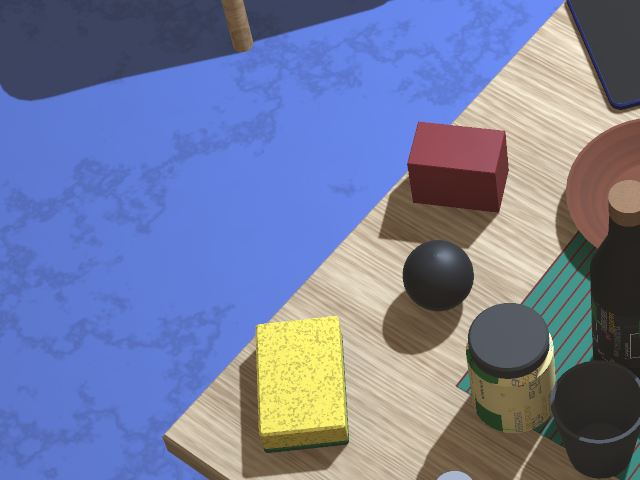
Query: Say the depth of the cup near <598, 414>.
A) 3.01 m
B) 1.60 m
C) 5.66 m
D) 10.66 m
Result: B
Query: For the spot at pixel <273, 270> and the ball near <438, 275>, whose distance to the camera is larger?
A) the ball near <438, 275>
B) the spot at pixel <273, 270>
Result: B
Query: What's the distance to the spot at pixel <332, 141> from the camera position?
A) 2.58 m
B) 1.40 m
C) 8.82 m
D) 4.77 m
Result: A
